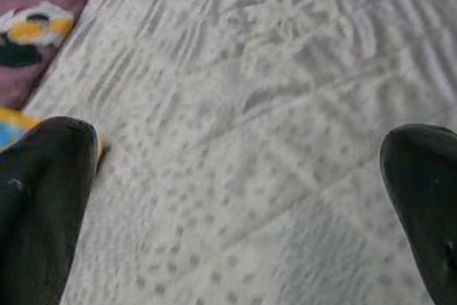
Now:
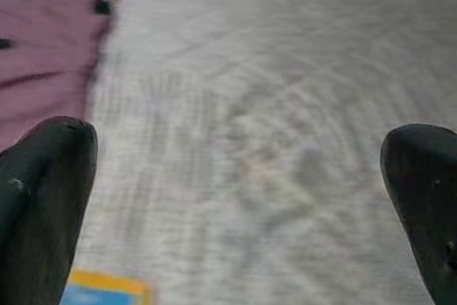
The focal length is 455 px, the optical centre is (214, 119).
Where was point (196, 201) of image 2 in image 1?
[178, 73]
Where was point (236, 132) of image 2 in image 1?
[241, 18]
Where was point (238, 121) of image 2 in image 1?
[246, 8]
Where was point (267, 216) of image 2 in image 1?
[254, 89]
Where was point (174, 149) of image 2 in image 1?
[168, 29]
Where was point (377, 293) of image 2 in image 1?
[368, 170]
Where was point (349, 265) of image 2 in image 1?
[340, 141]
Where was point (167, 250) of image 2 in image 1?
[133, 113]
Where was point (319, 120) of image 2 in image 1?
[339, 10]
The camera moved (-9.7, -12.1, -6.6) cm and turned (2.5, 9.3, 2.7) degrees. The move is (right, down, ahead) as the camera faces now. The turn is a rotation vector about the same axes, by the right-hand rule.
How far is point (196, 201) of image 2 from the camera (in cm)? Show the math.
In image 1: (178, 73)
Lens distortion: small
With the camera's turn undone = (178, 73) rotated by (-2.5, -9.3, -2.7) degrees = (101, 96)
Parallax in y = 96 - 201 = -105 px
Pixels from centre = 96 - 119 = -23 px
Depth = (focal length × move down - pixels from centre × move ahead) / parallax = (455 × (-12.1) - (-23) × (-6.6)) / (-105) = (-5505.5 - 151.8) / (-105) = -5657.3 / (-105) = 53.9 cm
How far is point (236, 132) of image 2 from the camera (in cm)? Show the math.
In image 1: (241, 18)
Lens distortion: small
With the camera's turn undone = (241, 18) rotated by (-2.5, -9.3, -2.7) degrees = (163, 39)
Parallax in y = 39 - 132 = -93 px
Pixels from centre = 39 - 119 = -80 px
Depth = (focal length × move down - pixels from centre × move ahead) / parallax = (455 × (-12.1) - (-80) × (-6.6)) / (-93) = (-5505.5 - 528) / (-93) = -6033.5 / (-93) = 64.9 cm
